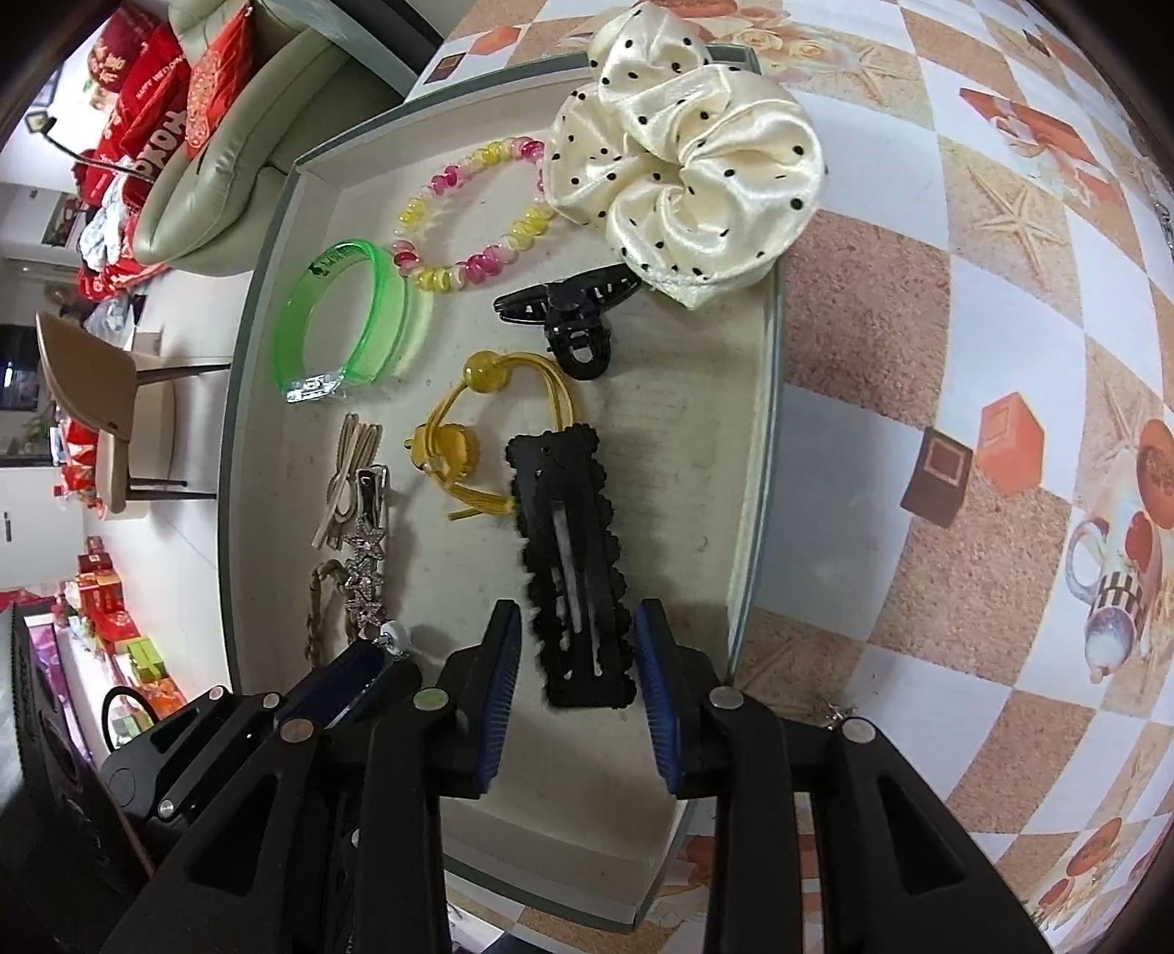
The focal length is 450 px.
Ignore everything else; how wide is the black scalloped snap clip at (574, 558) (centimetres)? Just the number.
2.5
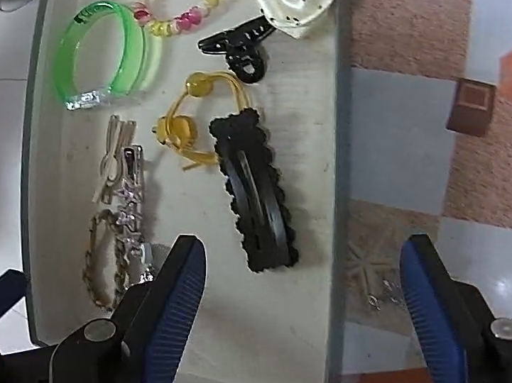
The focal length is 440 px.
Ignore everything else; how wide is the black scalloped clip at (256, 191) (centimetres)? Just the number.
2.6
